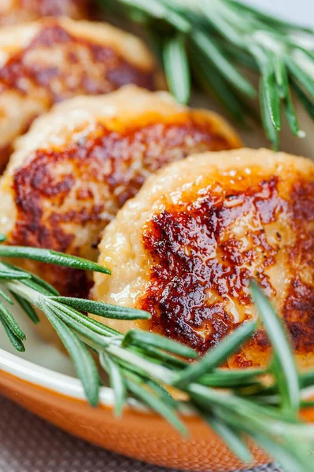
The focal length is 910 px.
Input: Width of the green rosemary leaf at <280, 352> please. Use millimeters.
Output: About 3 millimeters.
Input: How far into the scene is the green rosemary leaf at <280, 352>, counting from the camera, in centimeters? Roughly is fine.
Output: About 18 centimeters.
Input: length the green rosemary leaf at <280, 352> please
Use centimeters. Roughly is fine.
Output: About 3 centimeters.
